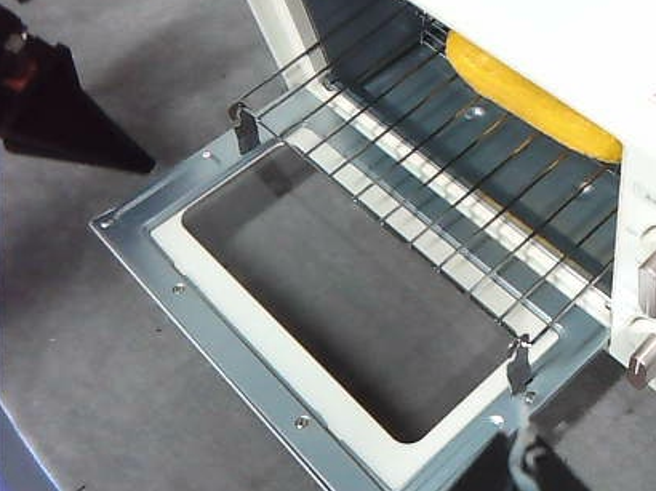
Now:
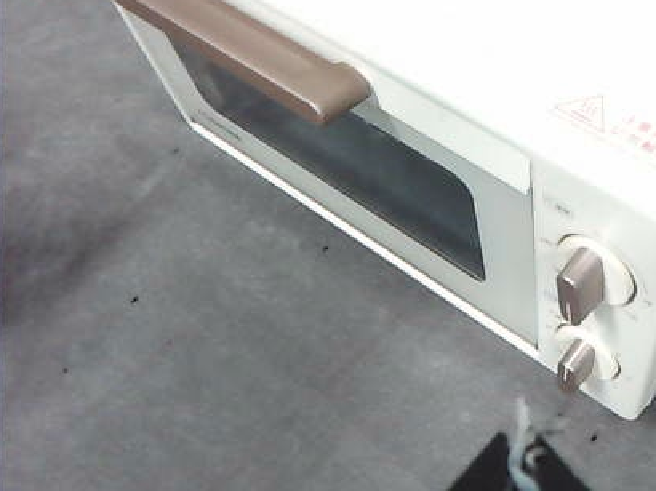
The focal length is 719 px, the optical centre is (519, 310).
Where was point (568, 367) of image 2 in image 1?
[640, 361]
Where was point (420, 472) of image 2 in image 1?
hidden
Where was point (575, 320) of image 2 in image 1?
[652, 314]
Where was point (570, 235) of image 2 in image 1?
out of view
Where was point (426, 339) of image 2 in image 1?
[501, 325]
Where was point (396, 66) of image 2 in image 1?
[496, 48]
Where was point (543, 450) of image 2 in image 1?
on the gripper
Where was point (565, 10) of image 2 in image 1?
out of view
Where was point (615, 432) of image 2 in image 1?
out of view
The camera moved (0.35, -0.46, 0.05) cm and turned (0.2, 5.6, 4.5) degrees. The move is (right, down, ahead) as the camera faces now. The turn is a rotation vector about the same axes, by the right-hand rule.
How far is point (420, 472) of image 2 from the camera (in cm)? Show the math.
In image 1: hidden, so can't triangulate
Depth by eye ≈ 40.5 cm
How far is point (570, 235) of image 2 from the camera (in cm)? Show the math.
In image 1: out of view, so can't triangulate
Depth by eye ≈ 27.7 cm
